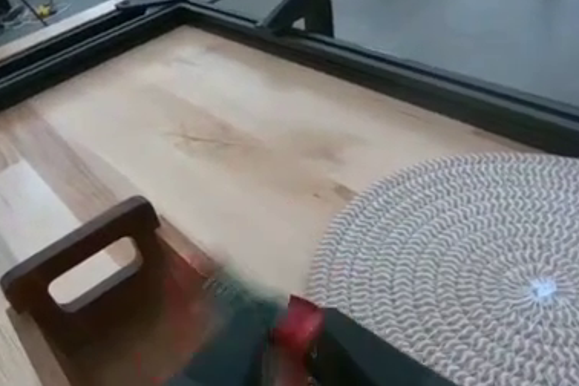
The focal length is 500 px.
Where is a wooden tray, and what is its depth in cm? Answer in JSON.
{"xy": [111, 342], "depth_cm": 23.1}
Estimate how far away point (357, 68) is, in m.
0.368
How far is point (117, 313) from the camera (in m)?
0.230
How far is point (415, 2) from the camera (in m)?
2.731
